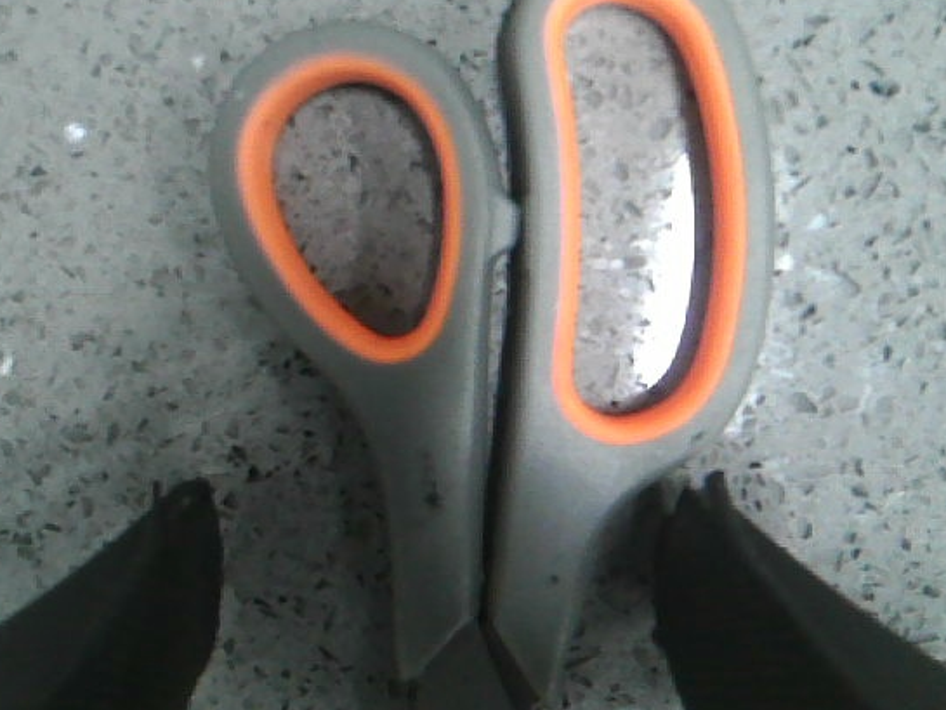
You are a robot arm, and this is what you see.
**Question:** how far up or down should you move the gripper, in its own frame, to line up on the scissors @ x=499, y=512 (cm)? Answer in a sentence.
**Answer:** The gripper's vertical error to the scissors @ x=499, y=512, expressed in its own frame, is 0.2 cm up.

**Question:** How far in front of the end effector tip, along its axis, is the scissors @ x=499, y=512 (cm)? Answer in a sentence.
**Answer:** Along the tool axis, the scissors @ x=499, y=512 sits beyond the tool tip by 0.5 cm.

**Question:** Where is the scissors @ x=499, y=512 left-right relative to the gripper fingers, and how far (cm)? Answer in a sentence.
**Answer:** Seen from the wrist camera, the scissors @ x=499, y=512 is offset from the fingertips by 0.8 cm to the right.

